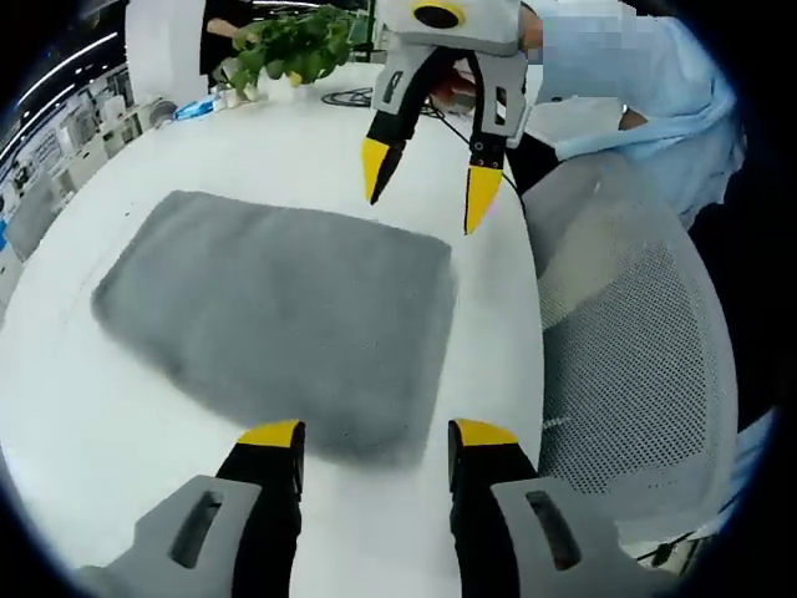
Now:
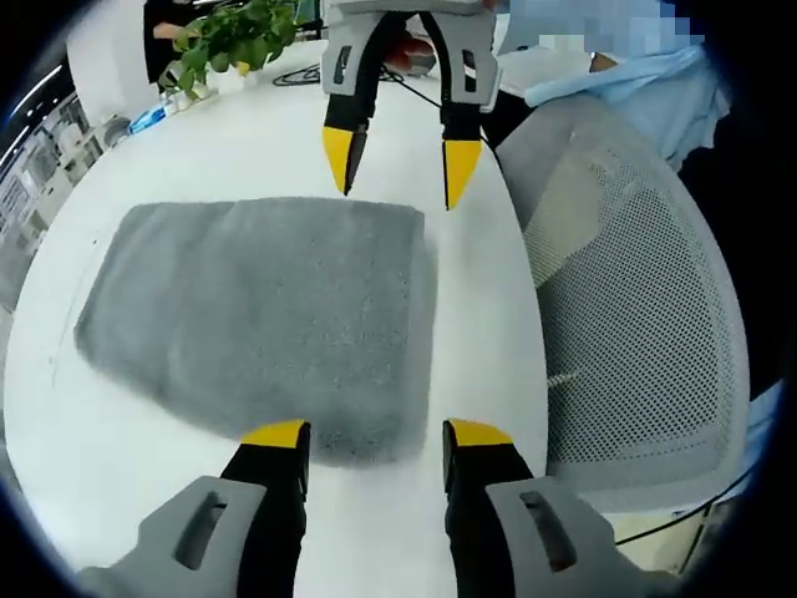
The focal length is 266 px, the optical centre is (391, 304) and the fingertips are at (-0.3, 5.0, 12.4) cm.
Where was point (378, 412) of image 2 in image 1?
[385, 417]
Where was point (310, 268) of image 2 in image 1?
[337, 279]
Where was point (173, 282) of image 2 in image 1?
[203, 269]
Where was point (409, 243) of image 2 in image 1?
[433, 271]
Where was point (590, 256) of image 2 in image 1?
[597, 304]
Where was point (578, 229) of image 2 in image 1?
[589, 278]
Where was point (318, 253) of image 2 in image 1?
[346, 266]
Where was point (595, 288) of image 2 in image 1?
[598, 334]
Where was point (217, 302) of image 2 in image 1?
[244, 295]
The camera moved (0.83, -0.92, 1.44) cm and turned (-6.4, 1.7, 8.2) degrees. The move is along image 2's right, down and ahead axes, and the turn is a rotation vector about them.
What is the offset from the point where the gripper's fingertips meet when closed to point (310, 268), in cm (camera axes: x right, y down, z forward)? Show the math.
Same point in image 1: (337, 279)
Lens distortion: too large to triangulate
Estimated depth ≈ 18.5 cm
Right of the camera ≈ -5.9 cm
Down from the camera ≈ -2.6 cm
Offset = (right, down, depth) - fingertips = (-5.9, -2.6, 18.5) - (-0.3, 5.0, 12.4) = (-5.6, -7.6, 6.1) cm
Between the fingers? no
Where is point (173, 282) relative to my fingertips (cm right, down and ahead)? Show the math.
Same point in image 1: (203, 269)
Lens distortion: too large to triangulate
Estimated depth ≈ 16.9 cm
Right of the camera ≈ -18.6 cm
Down from the camera ≈ -1.9 cm
Offset = (right, down, depth) - fingertips = (-18.6, -1.9, 16.9) - (-0.3, 5.0, 12.4) = (-18.3, -6.9, 4.5) cm
Between the fingers? no
